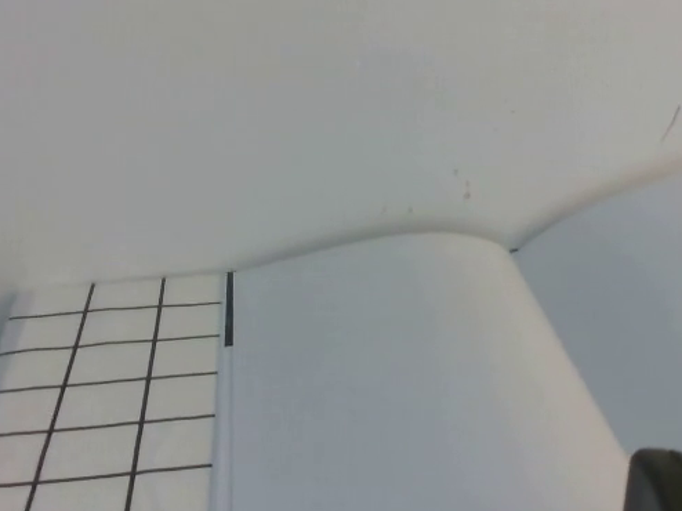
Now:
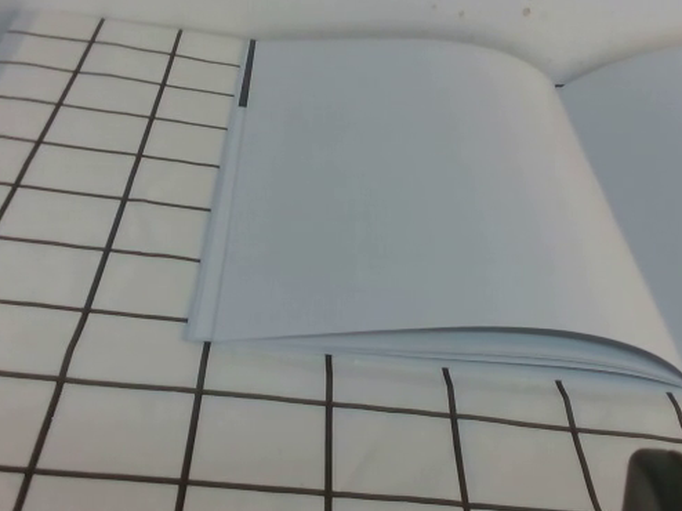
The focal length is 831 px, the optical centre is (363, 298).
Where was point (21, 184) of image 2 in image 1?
[39, 480]
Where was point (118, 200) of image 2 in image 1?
[127, 476]
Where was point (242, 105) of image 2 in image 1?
[228, 344]
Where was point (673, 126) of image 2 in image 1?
[622, 279]
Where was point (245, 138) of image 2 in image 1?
[234, 380]
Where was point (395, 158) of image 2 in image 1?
[372, 371]
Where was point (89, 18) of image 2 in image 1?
[81, 287]
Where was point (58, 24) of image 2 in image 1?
[54, 299]
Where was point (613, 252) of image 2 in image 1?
[587, 427]
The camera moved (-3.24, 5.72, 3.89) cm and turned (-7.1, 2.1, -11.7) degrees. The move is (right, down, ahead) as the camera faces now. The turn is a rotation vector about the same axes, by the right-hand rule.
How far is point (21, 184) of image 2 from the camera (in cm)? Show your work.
Same point in image 1: (39, 480)
Lens distortion: small
Corrected for the turn = (39, 480) rotated by (7.1, -2.1, 11.7) degrees = (-11, 305)
Disparity in y = 305 − 184 = 121 px
Pixels from centre = 305 − 298 = 7 px
Depth = (focal length × move down − pixels from centre × move ahead) ÷ disparity = (831 × 5.72 − 7 × 3.89) ÷ 121 = (4753.32 − 27.23) ÷ 121 = 4726.09 ÷ 121 = 39.1 cm
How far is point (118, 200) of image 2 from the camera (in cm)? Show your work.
Same point in image 1: (127, 476)
Lens distortion: small
Corrected for the turn = (127, 476) rotated by (7.1, -2.1, 11.7) degrees = (77, 319)
Disparity in y = 319 − 200 = 119 px
Pixels from centre = 319 − 298 = 21 px
Depth = (focal length × move down − pixels from centre × move ahead) ÷ disparity = (831 × 5.72 − 21 × 3.89) ÷ 119 = (4753.32 − 81.69) ÷ 119 = 4671.63 ÷ 119 = 39.3 cm
